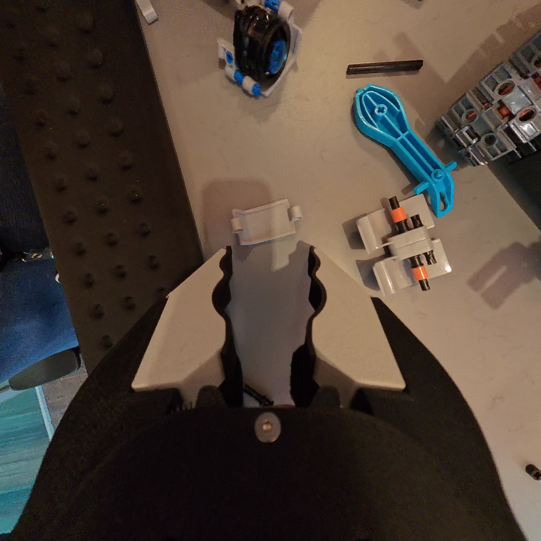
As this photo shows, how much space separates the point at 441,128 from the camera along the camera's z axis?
0.142m

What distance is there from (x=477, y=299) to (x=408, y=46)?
0.174m

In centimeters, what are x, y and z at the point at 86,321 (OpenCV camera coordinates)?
(-12.3, 3.4, 15.2)

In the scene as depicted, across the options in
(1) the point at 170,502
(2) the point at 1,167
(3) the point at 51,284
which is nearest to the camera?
(1) the point at 170,502

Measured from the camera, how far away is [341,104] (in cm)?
15.4

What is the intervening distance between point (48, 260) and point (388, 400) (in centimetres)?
23.8

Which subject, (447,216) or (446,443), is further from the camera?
(447,216)

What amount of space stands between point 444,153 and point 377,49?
0.082m

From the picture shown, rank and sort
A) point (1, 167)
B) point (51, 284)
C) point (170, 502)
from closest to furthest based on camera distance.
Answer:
point (170, 502) → point (1, 167) → point (51, 284)

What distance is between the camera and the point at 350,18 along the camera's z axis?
0.495 ft

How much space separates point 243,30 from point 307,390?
0.227 meters

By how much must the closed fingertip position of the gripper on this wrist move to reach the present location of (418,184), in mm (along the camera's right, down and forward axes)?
(99, -43, 1)

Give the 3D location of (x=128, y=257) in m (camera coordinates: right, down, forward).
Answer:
(-0.092, -0.009, 0.147)

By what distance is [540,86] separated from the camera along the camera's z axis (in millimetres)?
103

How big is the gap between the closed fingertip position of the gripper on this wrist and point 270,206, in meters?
0.029

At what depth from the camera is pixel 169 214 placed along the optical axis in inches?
5.75

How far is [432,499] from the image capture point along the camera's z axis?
4.0 centimetres

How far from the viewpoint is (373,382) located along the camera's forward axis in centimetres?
6.2

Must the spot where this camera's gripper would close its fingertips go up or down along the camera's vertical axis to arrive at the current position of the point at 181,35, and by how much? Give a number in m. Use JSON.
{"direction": "up", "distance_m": 0.149}

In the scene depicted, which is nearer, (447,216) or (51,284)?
(447,216)

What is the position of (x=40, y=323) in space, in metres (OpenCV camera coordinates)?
(-0.200, 0.046, 0.197)

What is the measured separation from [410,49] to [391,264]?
0.468 ft

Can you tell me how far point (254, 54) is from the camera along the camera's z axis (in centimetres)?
13.2

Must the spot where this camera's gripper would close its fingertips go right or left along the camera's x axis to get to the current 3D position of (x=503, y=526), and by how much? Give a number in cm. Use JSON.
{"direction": "right", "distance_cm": 4.1}

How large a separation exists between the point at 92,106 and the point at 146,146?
0.042 meters

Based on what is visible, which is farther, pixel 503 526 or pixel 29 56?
pixel 29 56

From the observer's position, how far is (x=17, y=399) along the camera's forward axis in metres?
1.374
